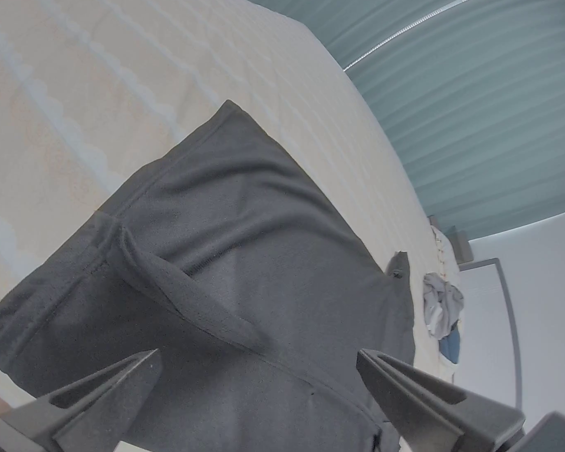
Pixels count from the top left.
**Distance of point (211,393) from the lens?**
approximately 108 mm

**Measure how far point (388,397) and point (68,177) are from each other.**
approximately 207 mm

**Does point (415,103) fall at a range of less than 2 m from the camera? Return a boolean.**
true

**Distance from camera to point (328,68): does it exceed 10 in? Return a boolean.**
true

